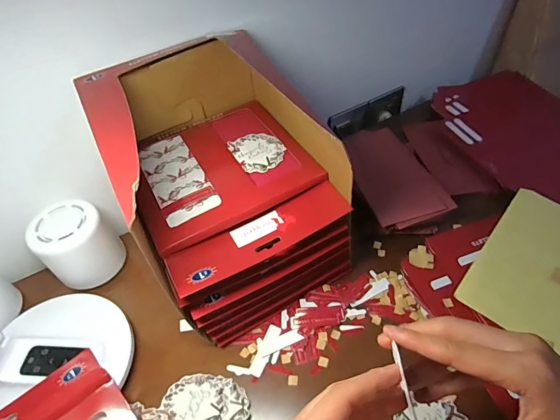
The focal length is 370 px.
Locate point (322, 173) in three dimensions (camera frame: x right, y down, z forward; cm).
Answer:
(4.8, -4.1, 41.5)

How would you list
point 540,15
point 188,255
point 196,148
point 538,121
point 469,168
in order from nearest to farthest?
point 188,255
point 196,148
point 469,168
point 540,15
point 538,121

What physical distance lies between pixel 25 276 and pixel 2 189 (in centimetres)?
11.8

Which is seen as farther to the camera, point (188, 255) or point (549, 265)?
point (549, 265)

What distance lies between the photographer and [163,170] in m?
0.442

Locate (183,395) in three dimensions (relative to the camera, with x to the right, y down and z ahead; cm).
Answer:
(-10.2, 19.8, 39.9)

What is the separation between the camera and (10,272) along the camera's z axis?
498 millimetres

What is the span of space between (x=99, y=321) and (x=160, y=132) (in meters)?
0.241

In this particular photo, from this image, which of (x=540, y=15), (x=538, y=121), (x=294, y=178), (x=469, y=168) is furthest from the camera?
(x=538, y=121)

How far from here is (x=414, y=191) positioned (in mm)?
513

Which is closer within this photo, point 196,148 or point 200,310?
point 200,310

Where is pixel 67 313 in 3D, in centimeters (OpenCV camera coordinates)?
(-24.9, 12.2, 45.4)

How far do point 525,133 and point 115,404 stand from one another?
0.927 m

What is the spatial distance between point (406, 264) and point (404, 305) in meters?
0.051

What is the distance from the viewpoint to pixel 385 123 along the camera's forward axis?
73.3 cm

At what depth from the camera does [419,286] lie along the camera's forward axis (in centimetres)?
44.4

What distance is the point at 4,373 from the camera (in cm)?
40.3

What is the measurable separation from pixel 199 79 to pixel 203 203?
178mm

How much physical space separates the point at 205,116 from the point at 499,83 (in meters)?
0.683

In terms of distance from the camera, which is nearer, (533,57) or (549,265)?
(549,265)

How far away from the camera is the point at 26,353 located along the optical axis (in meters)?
0.420

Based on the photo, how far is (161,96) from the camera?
1.551ft

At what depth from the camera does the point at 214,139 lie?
46.4 cm
